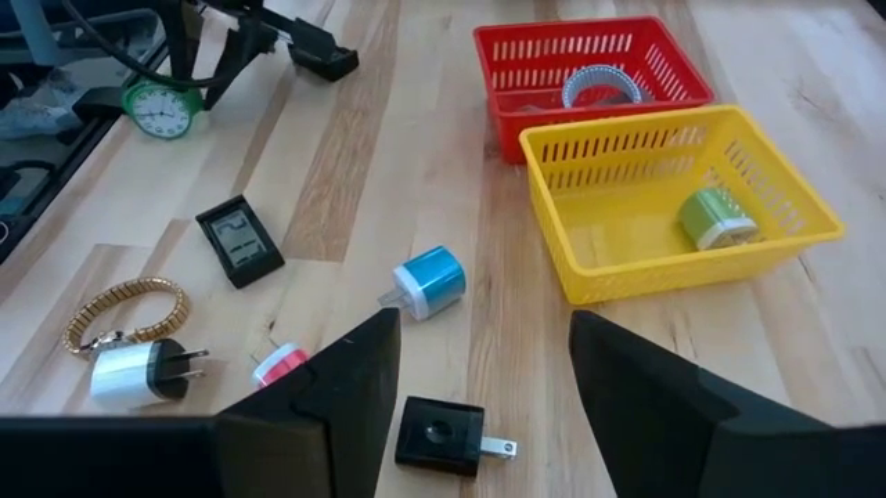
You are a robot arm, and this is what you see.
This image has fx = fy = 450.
distance from fingertips to the white plug?

21.2 cm

remaining fingertip advance to the green-and-white roll?

16.9 cm

Estimate depth: the black plug block.

20.6 cm

What lateral offset do the fingertips have to make up to be aligned with the black plug block?

1.1 cm to the left

I need to know whether the blue charger is less than 30 cm from the hand's fingertips. Yes or no?

Yes

Left or right of the gripper: the green-and-white roll?

Right

